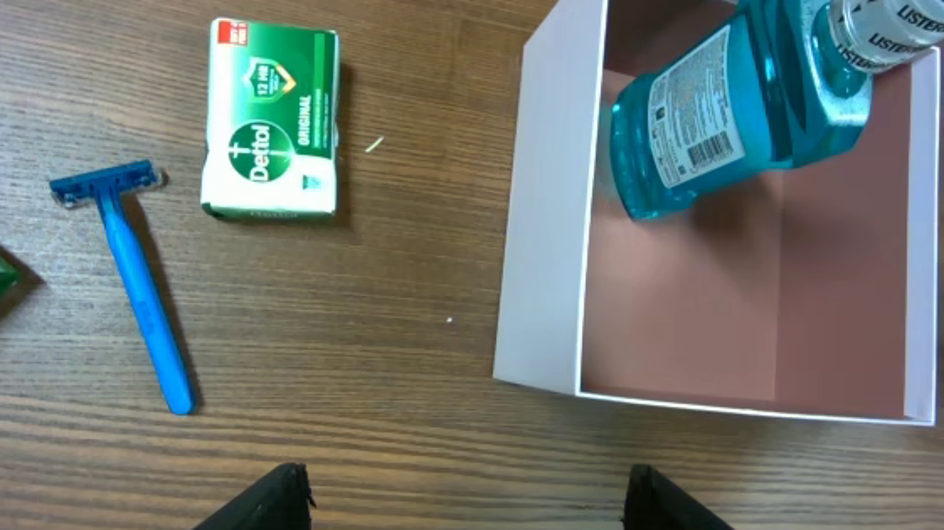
Excluding the object nearer the left edge of the view, which one remains, the blue razor @ (101, 185) or the teal bottle @ (751, 108)?
Options: the teal bottle | the blue razor
the teal bottle
Viewing this image upside down (turned, not mirrored), which side of the teal bottle @ (751, 108) is the blue razor @ (101, 185) on, left or right?
Options: left | right
right
